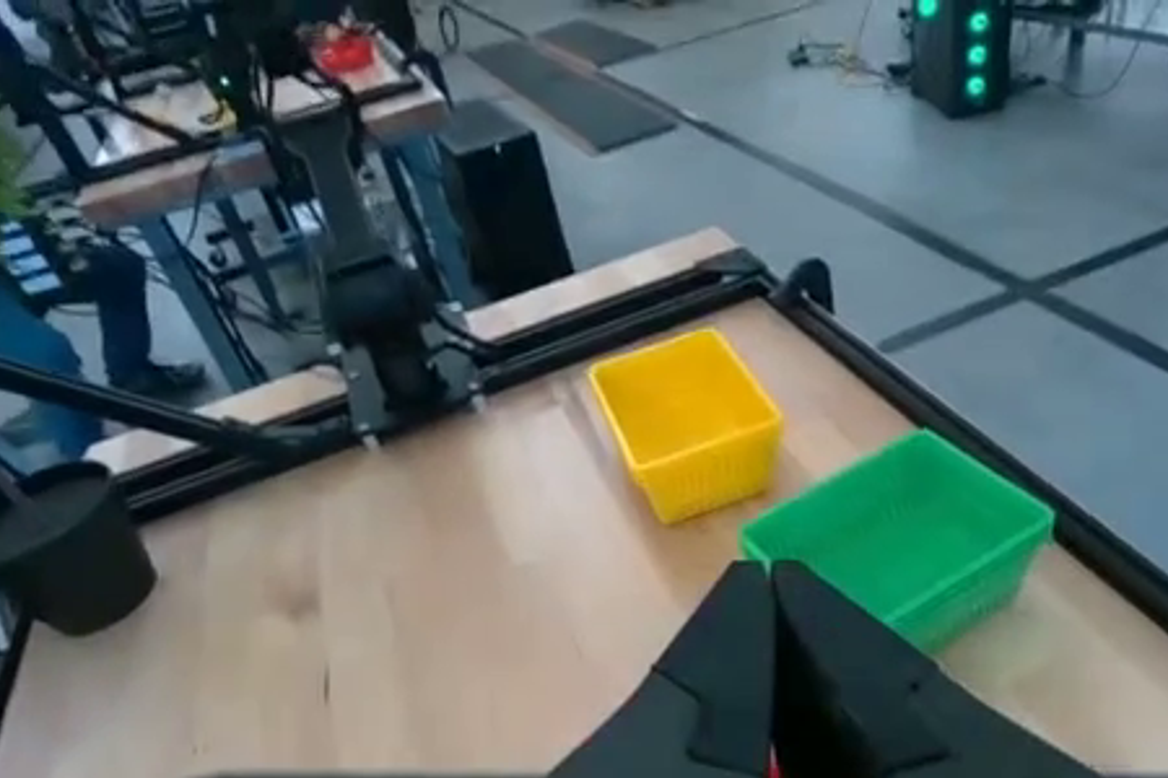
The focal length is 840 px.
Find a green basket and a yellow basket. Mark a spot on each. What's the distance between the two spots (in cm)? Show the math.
Green basket: at (920, 532), depth ≈ 55.9 cm
Yellow basket: at (689, 411), depth ≈ 71.6 cm
Gap across the image ≈ 17.7 cm
Depth gap = 71.6 - 55.9 = 15.7 cm
Straight-line distance = √(gap across the image² + depth gap²) = √(17.7² + 15.7²) = 23.7 cm
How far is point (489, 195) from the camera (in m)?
2.58
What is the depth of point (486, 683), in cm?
54.5
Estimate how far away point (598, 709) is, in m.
0.51
